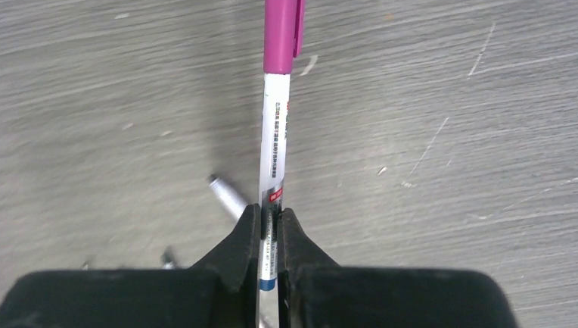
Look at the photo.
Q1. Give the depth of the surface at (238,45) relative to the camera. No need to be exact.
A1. 175 mm.

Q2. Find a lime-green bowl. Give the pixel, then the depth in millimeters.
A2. Not found.

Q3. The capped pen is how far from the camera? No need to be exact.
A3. 128 mm.

